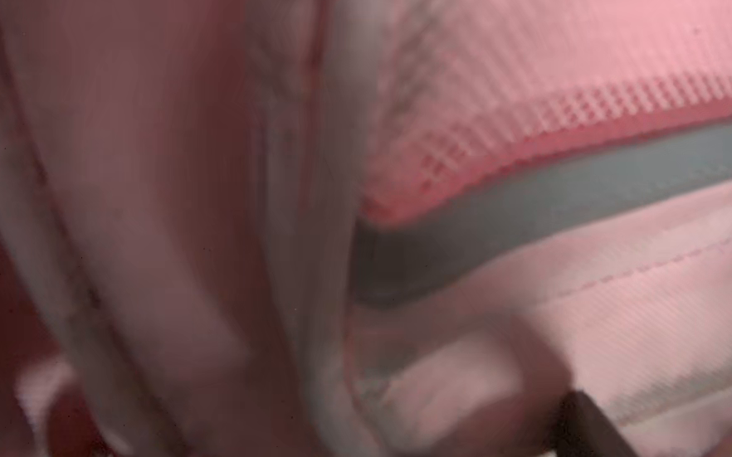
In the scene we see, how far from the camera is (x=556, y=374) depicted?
0.312 feet

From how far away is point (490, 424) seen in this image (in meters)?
0.094

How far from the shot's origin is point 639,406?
4.31 inches

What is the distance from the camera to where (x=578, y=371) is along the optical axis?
9.7 centimetres

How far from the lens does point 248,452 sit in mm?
87

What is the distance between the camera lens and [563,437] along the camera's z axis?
0.096 meters

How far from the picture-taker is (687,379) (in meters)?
0.113
